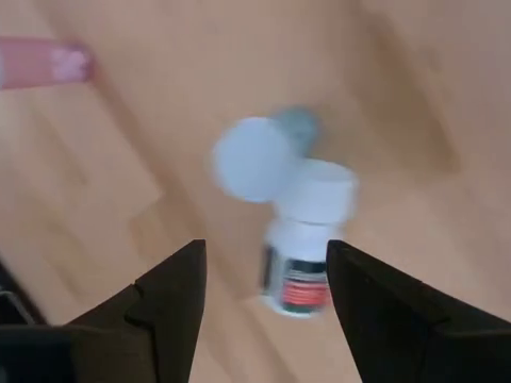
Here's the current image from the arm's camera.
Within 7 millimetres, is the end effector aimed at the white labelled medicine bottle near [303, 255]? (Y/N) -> N
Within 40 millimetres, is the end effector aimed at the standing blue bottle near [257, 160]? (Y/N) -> Y
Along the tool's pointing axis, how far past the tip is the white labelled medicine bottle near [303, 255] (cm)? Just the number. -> 1.8
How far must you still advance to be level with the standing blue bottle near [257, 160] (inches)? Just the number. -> 0.4
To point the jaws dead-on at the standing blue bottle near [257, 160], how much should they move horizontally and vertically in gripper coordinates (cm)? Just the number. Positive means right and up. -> (-0.4, 2.8)
